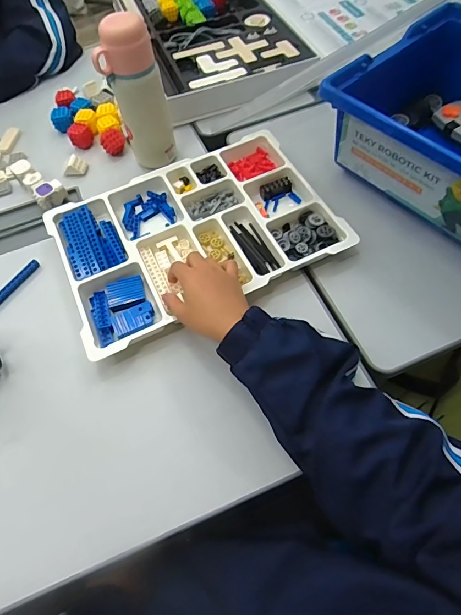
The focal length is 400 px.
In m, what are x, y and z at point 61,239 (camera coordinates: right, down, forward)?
(-0.241, -0.097, 0.567)

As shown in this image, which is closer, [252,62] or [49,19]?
[252,62]

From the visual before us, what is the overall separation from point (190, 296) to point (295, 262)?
16.4cm

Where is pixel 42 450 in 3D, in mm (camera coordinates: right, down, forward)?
(-226, 171, 476)

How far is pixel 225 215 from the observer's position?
0.58m

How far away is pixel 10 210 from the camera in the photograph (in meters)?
0.64

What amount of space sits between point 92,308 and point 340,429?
0.33m

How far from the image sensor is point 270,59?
720 millimetres

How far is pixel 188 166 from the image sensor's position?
24.35 inches

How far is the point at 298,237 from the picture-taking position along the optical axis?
554 millimetres

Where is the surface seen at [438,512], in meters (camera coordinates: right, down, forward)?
(0.172, 0.171, 0.330)

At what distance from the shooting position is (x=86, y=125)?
0.70 meters

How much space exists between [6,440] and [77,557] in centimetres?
15.7

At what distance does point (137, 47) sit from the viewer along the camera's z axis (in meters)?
0.52

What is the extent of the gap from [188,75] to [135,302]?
1.521 ft

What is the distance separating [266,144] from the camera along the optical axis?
2.098 ft

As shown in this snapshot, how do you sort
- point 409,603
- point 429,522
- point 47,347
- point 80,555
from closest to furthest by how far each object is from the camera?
1. point 409,603
2. point 429,522
3. point 80,555
4. point 47,347

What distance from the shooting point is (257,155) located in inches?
25.25

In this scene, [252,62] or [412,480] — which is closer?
[412,480]

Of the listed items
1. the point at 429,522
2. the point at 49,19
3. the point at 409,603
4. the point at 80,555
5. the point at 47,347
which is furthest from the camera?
the point at 49,19

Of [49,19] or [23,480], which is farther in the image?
[49,19]

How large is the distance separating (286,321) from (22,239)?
45.0 centimetres

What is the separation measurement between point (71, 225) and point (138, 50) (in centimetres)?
25.2
